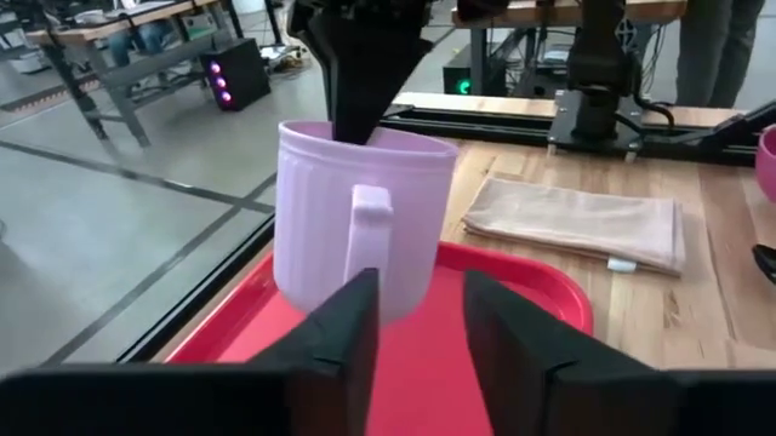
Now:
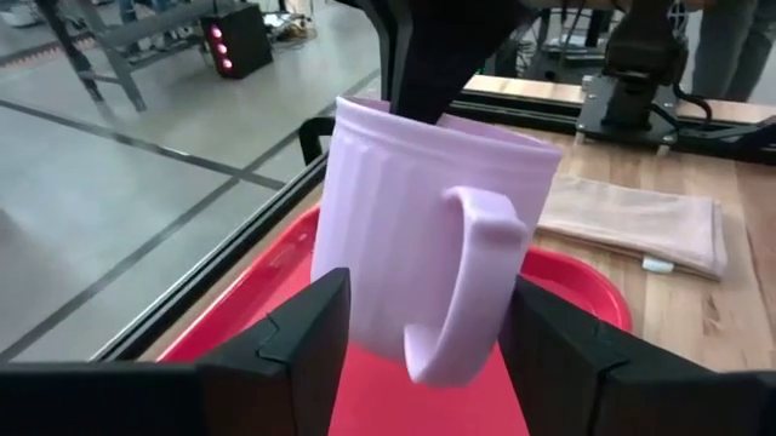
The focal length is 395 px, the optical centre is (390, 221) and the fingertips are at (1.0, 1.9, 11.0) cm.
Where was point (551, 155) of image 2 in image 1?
[441, 158]
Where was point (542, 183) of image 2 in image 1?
[441, 182]
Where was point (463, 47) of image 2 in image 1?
[384, 74]
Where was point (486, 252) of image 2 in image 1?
[368, 231]
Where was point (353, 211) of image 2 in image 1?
[293, 221]
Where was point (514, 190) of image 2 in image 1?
[414, 190]
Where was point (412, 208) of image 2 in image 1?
[335, 212]
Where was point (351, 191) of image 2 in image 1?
[290, 203]
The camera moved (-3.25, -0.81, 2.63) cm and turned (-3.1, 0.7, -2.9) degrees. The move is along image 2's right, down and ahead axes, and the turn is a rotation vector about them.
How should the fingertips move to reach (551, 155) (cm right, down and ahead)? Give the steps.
In image 1: (441, 158)
Lens distortion: small
Corrected for the turn = (441, 158) rotated by (3.1, -0.7, 2.9) degrees = (440, 139)
Parallax in x = 440 − 551 = -111 px
Pixels from centre = 440 − 390 = 50 px
Depth = (focal length × move right − pixels from centre × move ahead) / parallax = (395 × (-3.25) − 50 × 2.63) / (-111) = (-1283.75 − 131.5) / (-111) = -1415.25 / (-111) = 12.8 cm
Right of the camera = (x − centre x) × depth / focal length = (551 − 390) × 12.8 / 395 = 5.2 cm
Down from the camera = (y − centre y) × depth / focal length = (155 − 221) × 12.8 / 395 = -2.1 cm
Offset = (right, down, depth) − fingertips = (5.2, -2.1, 12.8) − (1.0, 1.9, 11.0) = (4.2, -4.0, 1.8) cm
Is that point where the fingertips would close? no
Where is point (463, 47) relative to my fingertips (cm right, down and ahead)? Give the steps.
In image 1: (384, 74)
Lens distortion: small
Corrected for the turn = (384, 74) rotated by (3.1, -0.7, 2.9) degrees = (387, 49)
Parallax in x = 387 − 463 = -76 px
Pixels from centre = 387 − 390 = -3 px
Depth = (focal length × move right − pixels from centre × move ahead) / parallax = (395 × (-3.25) − (-3) × 2.63) / (-76) = (-1283.75 − (-7.89)) / (-76) = -1275.86 / (-76) = 16.8 cm
Right of the camera = (x − centre x) × depth / focal length = (463 − 390) × 16.8 / 395 = 3.1 cm
Down from the camera = (y − centre y) × depth / focal length = (47 − 221) × 16.8 / 395 = -7.4 cm
Offset = (right, down, depth) − fingertips = (3.1, -7.4, 16.8) − (1.0, 1.9, 11.0) = (2.1, -9.3, 5.8) cm
Is that point where the fingertips would close? no
